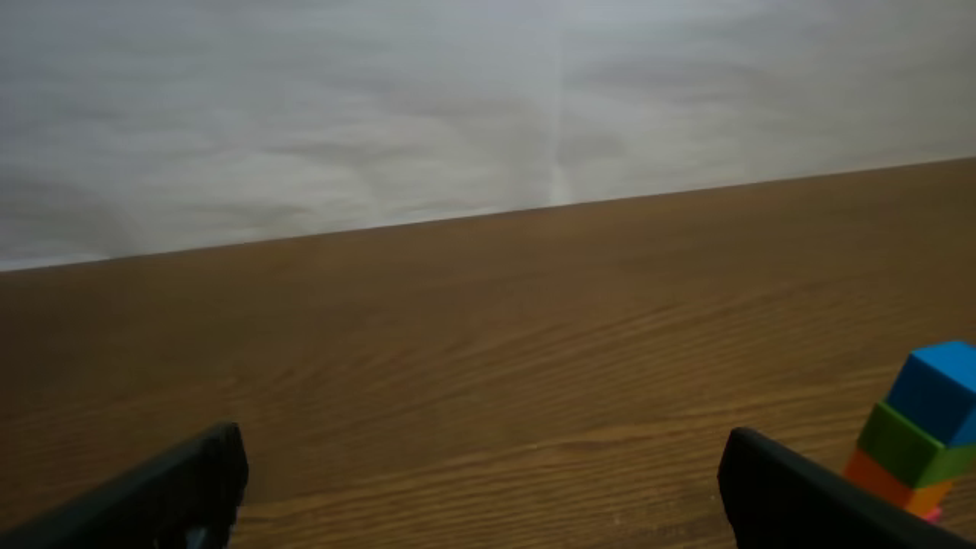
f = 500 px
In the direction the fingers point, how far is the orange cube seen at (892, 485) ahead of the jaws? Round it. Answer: 9 cm
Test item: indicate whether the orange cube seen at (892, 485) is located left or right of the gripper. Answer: right
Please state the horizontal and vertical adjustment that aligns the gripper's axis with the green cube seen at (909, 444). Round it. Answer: right: 18 cm, down: 8 cm
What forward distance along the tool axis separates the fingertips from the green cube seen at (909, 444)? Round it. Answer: 10 cm
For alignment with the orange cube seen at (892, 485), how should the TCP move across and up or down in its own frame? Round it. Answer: right: 18 cm, down: 11 cm
